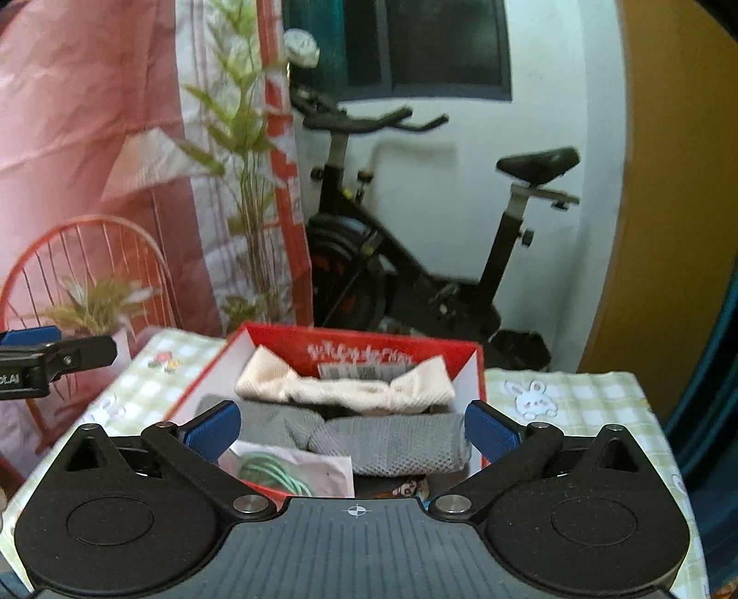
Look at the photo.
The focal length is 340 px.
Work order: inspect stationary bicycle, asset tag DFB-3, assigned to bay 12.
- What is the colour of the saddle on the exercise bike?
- Black
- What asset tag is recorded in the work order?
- DFB-3
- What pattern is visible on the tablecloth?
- The tablecloth has a pale green and white checked pattern with cartoon rabbits.
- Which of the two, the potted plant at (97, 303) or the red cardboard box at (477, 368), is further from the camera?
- The potted plant
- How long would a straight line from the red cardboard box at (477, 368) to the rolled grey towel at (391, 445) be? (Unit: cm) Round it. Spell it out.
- Fourteen centimetres
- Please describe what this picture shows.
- The picture shows a robotic gripper facing an open box of folded fabric items on a table, with exercise equipment and a printed curtain in the background.
